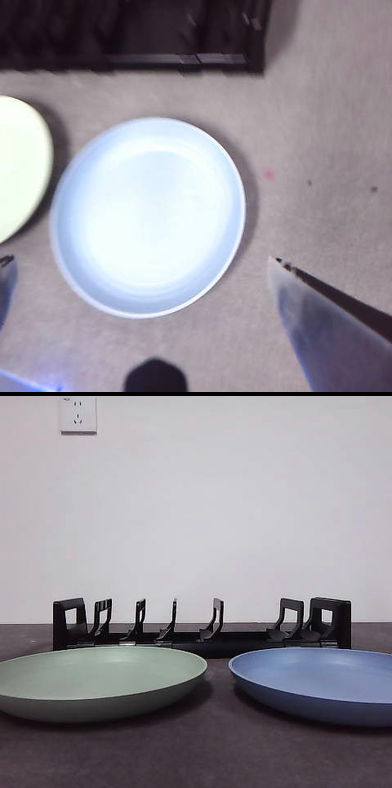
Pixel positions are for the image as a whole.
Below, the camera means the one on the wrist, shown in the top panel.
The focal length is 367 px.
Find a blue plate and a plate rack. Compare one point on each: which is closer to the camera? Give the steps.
Blue plate: pixel (146, 214), depth ~ 38.4 cm
Plate rack: pixel (108, 33), depth ~ 44.9 cm
Depths: 38.4 < 44.9
Closer to the camera: blue plate
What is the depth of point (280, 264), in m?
0.101
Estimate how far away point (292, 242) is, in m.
0.334
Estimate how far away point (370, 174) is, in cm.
33.0
